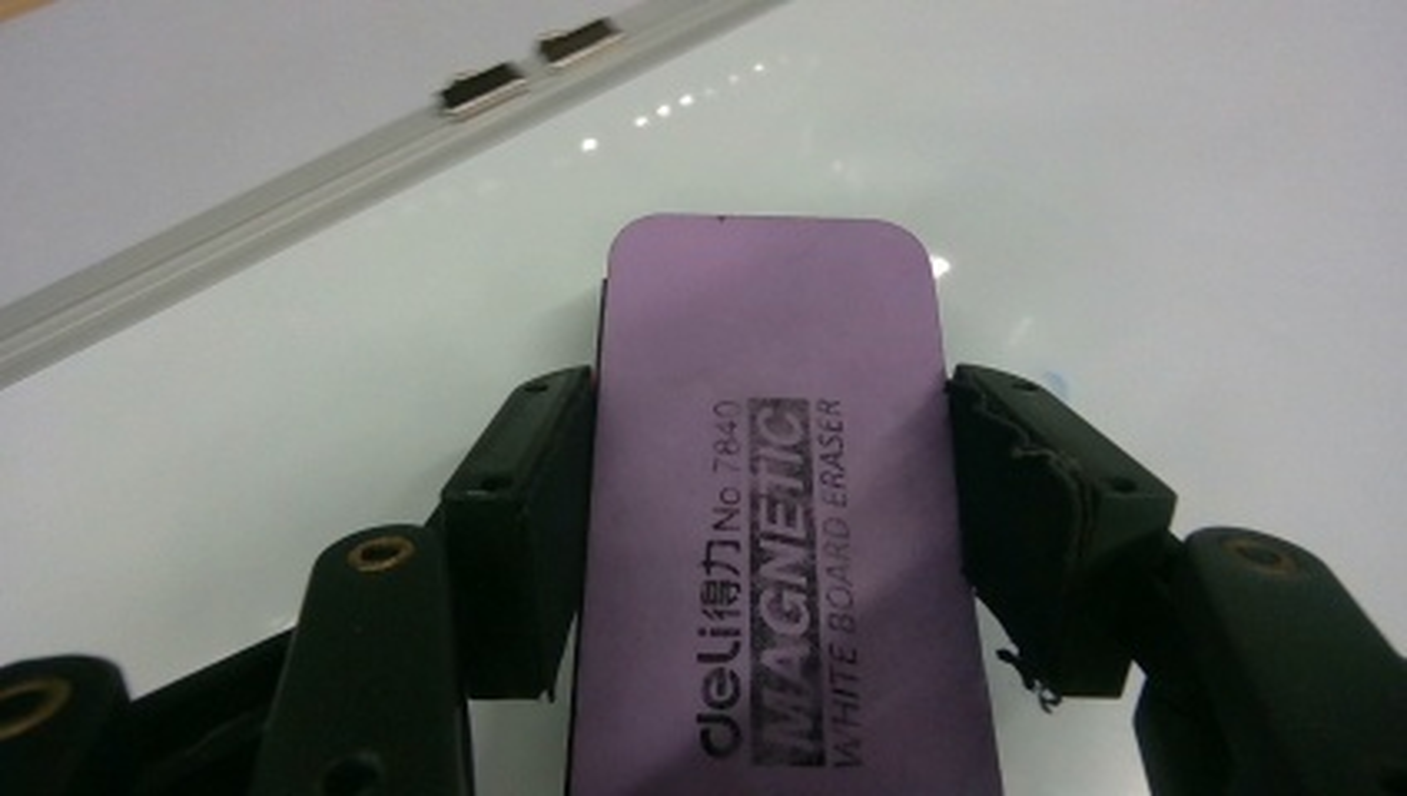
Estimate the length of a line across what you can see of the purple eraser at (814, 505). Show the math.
Actual size ≈ 4.3 cm
Opposite edges: (595, 505), (954, 505)
Size in the image = 954 − 595 = 359 px
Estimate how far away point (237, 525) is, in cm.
12.6
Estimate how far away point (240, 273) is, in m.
0.147
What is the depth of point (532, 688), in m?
0.074
